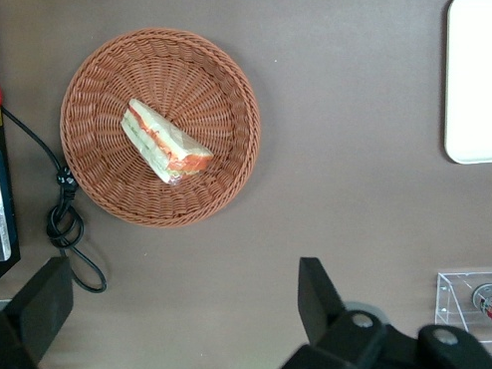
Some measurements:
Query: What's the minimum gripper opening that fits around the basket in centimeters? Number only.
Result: 28.9
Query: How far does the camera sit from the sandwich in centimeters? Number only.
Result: 51.3
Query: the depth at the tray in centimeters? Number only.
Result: 59.2
